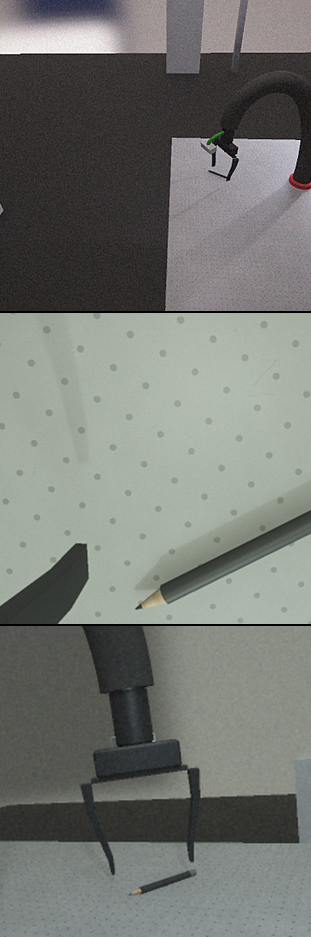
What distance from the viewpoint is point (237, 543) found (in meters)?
0.182

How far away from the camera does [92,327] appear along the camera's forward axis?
0.166m

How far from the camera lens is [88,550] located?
0.626ft

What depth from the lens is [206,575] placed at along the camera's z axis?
0.178 metres

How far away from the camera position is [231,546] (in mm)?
183

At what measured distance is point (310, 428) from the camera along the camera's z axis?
0.165m

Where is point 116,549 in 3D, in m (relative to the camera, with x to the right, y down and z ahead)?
(-0.017, 0.036, 0.189)

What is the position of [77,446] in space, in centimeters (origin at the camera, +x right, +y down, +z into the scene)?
(-3.2, -0.9, 17.9)

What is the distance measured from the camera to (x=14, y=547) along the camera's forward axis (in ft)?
0.638

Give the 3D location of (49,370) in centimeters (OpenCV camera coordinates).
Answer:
(-4.3, -4.0, 17.2)

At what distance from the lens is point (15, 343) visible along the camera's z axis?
171mm

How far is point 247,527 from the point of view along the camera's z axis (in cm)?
18.0
